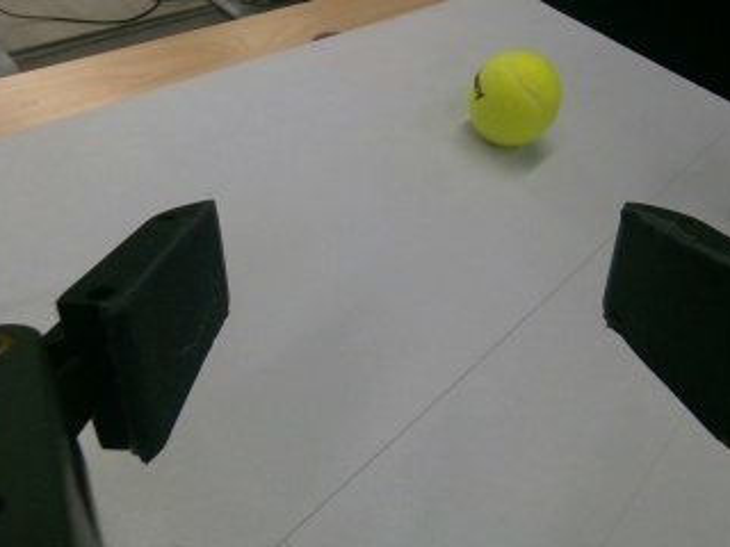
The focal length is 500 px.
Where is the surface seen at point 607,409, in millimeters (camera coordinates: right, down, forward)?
(124, 70, 247)

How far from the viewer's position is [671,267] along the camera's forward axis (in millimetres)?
82

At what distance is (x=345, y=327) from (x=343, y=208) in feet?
0.286

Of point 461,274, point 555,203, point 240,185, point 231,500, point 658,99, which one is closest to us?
point 231,500

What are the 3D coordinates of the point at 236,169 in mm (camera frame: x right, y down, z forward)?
(-83, -67, 323)

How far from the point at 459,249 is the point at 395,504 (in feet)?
0.506

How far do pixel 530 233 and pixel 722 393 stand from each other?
257mm

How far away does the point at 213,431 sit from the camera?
21.7cm

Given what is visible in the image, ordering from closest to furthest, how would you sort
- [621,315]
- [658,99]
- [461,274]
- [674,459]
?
[621,315] → [674,459] → [461,274] → [658,99]

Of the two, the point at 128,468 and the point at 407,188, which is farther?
the point at 407,188

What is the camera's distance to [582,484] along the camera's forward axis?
222 mm

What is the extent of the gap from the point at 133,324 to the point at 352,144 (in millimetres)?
300

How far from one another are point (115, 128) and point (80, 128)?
0.021 m

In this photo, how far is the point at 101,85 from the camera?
15.74 inches

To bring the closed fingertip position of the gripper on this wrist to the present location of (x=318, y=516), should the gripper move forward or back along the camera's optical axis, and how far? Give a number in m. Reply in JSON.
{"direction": "forward", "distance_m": 0.093}

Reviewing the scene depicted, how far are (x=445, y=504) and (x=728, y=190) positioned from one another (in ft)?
1.153

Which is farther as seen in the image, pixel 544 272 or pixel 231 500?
pixel 544 272

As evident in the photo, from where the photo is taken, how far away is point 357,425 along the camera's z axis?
22.6 centimetres

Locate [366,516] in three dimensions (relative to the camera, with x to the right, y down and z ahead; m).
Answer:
(0.001, 0.100, 0.203)

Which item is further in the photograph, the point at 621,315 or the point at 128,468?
the point at 128,468

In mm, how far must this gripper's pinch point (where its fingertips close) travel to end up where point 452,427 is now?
150

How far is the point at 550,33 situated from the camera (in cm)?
51.7

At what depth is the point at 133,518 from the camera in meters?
0.193

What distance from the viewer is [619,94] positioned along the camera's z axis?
17.92 inches

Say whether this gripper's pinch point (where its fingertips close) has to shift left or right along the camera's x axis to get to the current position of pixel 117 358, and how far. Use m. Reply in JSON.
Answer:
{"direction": "left", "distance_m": 0.044}

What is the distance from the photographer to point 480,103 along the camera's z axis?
347mm

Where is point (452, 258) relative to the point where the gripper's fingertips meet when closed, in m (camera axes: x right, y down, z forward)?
(0.044, -0.004, 0.190)
